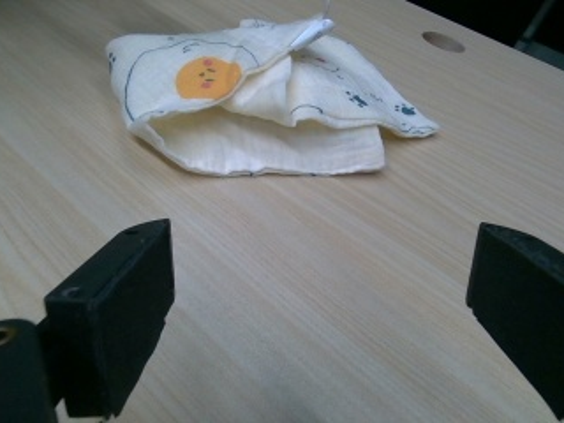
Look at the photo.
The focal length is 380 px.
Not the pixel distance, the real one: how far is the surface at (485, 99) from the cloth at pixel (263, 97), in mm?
235
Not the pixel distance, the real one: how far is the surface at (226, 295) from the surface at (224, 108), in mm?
107
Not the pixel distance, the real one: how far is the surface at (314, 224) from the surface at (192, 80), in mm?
103
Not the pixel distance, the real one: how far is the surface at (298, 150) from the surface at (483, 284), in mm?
153
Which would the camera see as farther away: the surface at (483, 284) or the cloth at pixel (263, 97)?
cloth at pixel (263, 97)
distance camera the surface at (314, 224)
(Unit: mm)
197
